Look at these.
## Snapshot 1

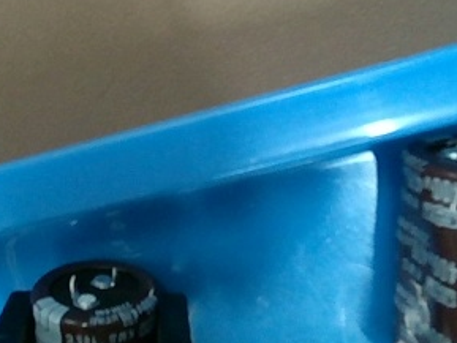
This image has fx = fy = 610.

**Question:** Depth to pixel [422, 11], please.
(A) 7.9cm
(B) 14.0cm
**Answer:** B

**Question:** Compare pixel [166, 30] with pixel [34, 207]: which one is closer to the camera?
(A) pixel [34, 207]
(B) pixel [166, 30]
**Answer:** A

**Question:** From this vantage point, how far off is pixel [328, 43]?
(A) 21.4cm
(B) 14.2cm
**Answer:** B

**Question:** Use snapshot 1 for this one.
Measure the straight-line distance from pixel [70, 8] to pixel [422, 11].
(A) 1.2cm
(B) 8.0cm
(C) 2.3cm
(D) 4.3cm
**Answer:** B

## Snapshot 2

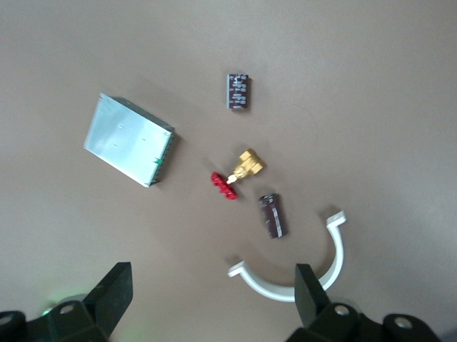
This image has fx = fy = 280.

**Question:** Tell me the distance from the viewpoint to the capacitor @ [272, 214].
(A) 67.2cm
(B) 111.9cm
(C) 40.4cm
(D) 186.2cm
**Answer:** C

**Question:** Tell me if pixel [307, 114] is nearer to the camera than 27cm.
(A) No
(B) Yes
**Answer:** A

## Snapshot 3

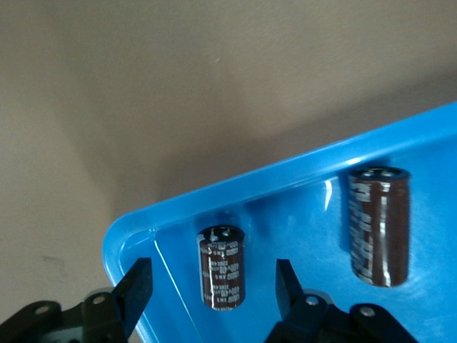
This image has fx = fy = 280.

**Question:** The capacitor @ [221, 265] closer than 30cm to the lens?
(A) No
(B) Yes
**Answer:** B

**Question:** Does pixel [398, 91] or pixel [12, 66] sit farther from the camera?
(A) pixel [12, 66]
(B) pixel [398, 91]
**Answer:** A

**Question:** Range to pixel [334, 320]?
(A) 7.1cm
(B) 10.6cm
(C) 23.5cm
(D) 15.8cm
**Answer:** B

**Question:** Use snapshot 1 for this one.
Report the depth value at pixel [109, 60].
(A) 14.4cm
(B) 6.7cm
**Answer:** A

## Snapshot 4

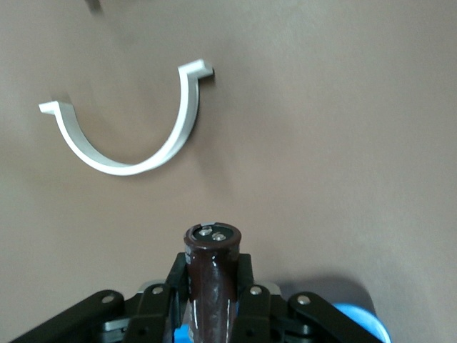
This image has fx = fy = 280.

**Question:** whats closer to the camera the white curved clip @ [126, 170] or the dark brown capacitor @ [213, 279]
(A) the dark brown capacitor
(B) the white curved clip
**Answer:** A

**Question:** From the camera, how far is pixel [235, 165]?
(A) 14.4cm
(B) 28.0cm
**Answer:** B

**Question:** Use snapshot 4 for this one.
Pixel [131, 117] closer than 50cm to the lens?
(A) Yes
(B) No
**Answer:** A

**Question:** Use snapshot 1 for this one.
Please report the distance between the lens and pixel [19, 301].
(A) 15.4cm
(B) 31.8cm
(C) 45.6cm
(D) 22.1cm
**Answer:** A

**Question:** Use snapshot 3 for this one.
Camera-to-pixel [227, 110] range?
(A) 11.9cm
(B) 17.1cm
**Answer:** B

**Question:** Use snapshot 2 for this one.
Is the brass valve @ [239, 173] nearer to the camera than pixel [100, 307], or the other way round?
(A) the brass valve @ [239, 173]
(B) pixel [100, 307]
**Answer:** B

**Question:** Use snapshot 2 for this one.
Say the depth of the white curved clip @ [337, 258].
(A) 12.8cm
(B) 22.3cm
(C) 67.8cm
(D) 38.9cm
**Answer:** D

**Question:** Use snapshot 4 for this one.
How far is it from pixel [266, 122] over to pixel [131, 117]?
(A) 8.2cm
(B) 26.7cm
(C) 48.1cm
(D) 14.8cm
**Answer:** D

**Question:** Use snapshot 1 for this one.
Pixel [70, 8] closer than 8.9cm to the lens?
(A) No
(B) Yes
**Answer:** A

